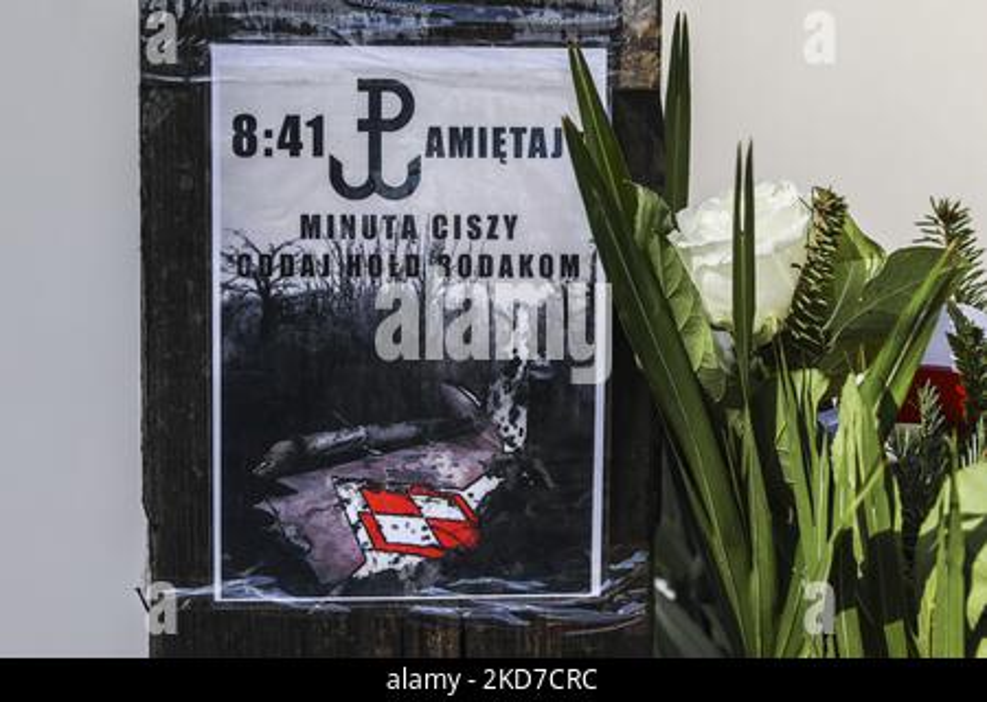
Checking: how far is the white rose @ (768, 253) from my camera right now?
~102.9 cm
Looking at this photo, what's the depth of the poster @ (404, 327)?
~113.2 cm
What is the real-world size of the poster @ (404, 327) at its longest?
~29.9 cm
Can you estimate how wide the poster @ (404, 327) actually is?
~21.3 cm
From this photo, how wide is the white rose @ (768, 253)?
~7.7 cm
